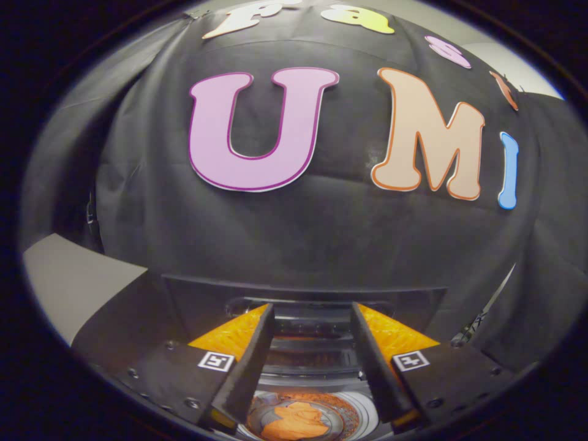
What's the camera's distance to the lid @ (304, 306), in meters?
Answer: 0.183 m or so.
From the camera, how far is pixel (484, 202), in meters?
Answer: Roughly 0.338 m.
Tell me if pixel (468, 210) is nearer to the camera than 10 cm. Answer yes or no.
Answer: no
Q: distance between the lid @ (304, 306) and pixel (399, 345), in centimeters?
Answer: Best guess: 12.2 cm.
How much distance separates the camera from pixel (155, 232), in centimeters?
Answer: Roughly 42.2 cm from the viewpoint.
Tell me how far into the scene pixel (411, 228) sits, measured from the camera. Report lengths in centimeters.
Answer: Around 36.4 cm.
